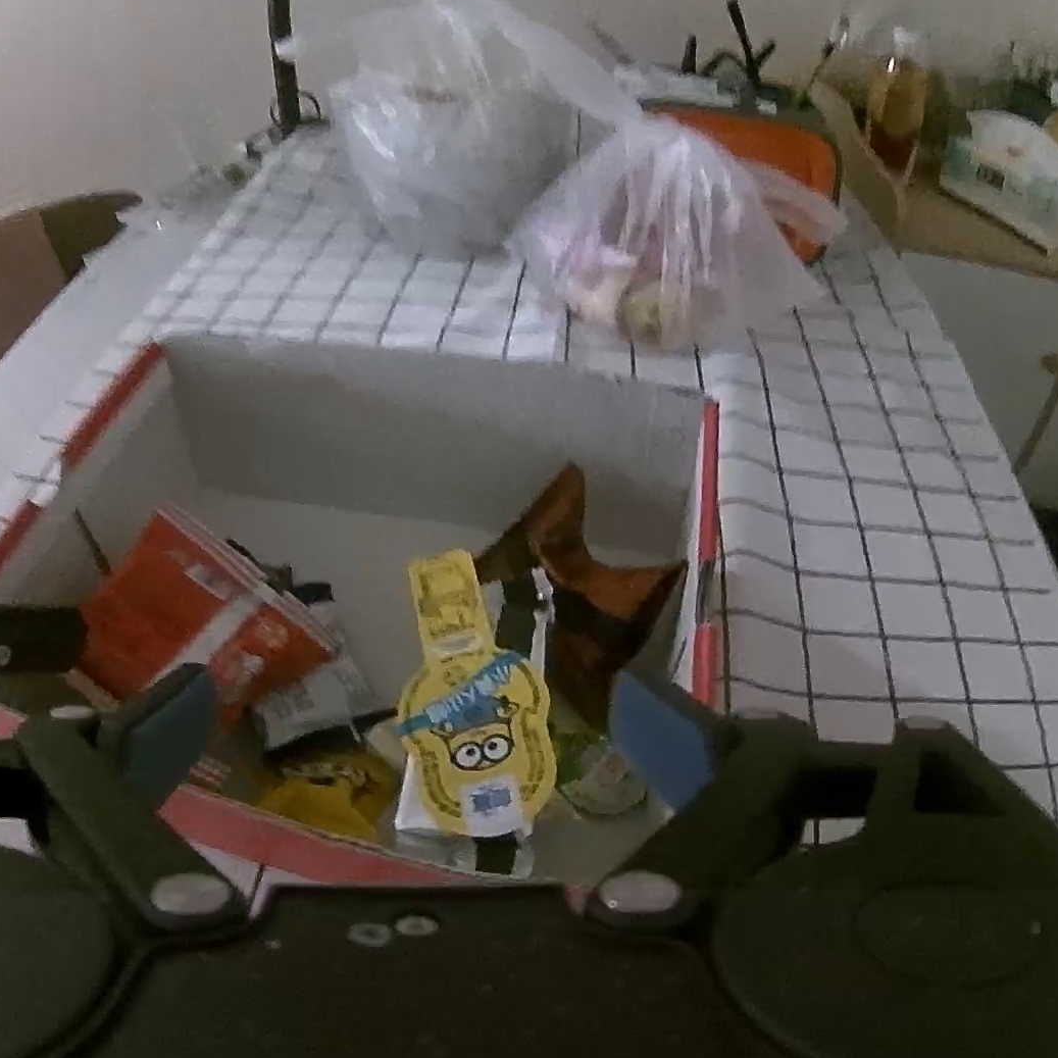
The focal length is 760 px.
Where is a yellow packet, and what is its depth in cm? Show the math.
Location: (471, 718)
Opposite edges: (400, 701), (545, 686)
Size in the image = √((545 − 400)² + (701 − 686)²) = 146 px
Actual size ≈ 5.1 cm
Distance from the camera = focal length × actual size ÷ size in the image = 760 × 5.1 ÷ 146 = 26.5 cm
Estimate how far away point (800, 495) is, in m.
0.41
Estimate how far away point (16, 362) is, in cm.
57.4
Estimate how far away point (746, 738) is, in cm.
8.6
